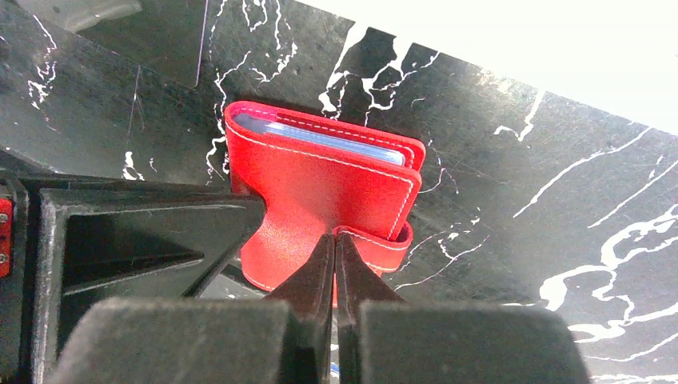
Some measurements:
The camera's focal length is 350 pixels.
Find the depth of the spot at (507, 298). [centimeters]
Somewhere near 18.6 centimetres.

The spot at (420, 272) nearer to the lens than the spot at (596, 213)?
No

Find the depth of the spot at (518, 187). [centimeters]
The spot at (518, 187) sits about 13.6 centimetres away.

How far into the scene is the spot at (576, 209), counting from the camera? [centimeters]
Roughly 13.7 centimetres from the viewpoint.

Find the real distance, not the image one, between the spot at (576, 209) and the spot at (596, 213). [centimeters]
Around 0.7 centimetres.

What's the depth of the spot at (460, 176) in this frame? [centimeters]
Roughly 13.8 centimetres.

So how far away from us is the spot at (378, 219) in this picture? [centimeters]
I'd estimate 14.5 centimetres.

